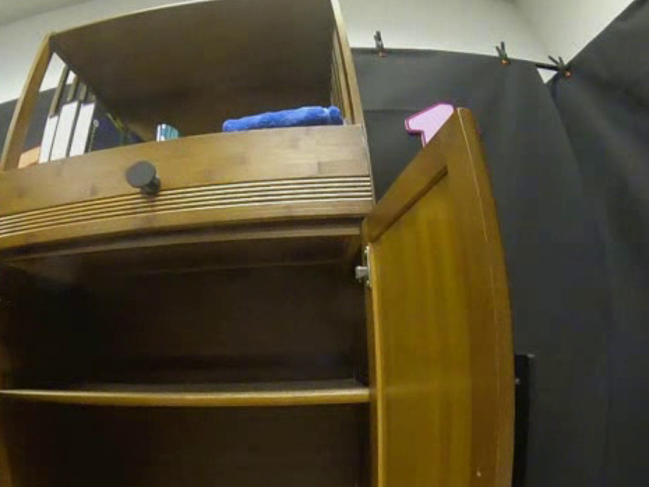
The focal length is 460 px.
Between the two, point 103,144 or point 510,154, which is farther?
point 510,154

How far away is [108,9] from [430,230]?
193.1 centimetres

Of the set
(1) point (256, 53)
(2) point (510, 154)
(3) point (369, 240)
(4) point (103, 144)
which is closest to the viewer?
(3) point (369, 240)

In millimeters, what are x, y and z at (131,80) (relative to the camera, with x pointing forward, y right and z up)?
(937, -433, 465)

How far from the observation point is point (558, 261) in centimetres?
101.0

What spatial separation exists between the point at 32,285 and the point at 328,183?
512 millimetres

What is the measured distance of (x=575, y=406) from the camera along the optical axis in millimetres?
890

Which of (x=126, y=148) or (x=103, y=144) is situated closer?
(x=126, y=148)

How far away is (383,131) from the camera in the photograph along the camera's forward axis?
1.114m

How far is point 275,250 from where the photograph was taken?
0.635 meters

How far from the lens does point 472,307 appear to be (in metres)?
0.255

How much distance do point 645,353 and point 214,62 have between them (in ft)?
4.098

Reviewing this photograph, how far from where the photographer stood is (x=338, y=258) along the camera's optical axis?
29.01 inches

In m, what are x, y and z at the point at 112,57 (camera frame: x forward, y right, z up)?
(0.853, -0.448, 0.503)

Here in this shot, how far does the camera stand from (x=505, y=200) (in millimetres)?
1064

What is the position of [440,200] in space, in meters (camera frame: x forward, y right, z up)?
(0.311, 0.082, 0.037)

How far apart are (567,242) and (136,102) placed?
114.1 centimetres

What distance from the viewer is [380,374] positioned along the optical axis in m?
0.475

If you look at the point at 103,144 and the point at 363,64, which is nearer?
the point at 103,144

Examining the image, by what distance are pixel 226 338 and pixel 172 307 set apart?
136mm

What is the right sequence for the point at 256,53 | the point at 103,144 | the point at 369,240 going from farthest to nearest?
the point at 256,53 > the point at 103,144 > the point at 369,240

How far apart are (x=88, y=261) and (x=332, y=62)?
0.695 metres

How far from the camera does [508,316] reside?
0.226 m
